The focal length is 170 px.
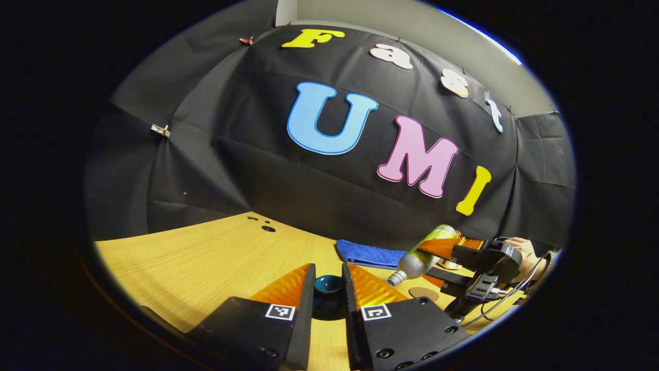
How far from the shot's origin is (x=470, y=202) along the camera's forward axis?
26.75 inches

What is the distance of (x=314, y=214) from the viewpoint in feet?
2.27

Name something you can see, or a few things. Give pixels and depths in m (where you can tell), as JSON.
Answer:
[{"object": "dark teal lid", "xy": [329, 285], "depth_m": 0.115}, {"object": "coaster", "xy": [423, 293]}, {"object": "tilted bottle", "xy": [419, 254], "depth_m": 0.245}, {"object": "cloth", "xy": [368, 253], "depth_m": 0.539}]

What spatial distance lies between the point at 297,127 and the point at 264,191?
0.33 metres

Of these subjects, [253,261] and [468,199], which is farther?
[468,199]

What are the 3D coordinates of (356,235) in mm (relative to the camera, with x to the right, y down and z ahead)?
(100, 228, 703)

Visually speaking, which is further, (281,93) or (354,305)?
(281,93)

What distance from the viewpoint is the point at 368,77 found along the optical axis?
2.031 feet

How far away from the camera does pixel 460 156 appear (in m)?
0.67

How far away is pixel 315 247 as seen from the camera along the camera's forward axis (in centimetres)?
54.2

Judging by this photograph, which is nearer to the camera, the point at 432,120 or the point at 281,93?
the point at 281,93

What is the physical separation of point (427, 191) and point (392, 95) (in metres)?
0.55

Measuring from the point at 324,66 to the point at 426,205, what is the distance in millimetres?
895

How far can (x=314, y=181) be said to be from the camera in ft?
2.19

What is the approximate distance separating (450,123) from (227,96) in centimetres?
111.8

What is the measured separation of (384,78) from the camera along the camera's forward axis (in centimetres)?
62.5

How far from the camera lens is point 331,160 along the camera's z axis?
0.65m

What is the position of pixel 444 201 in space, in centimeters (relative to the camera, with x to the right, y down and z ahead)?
(54.5, 6.6, 68.3)
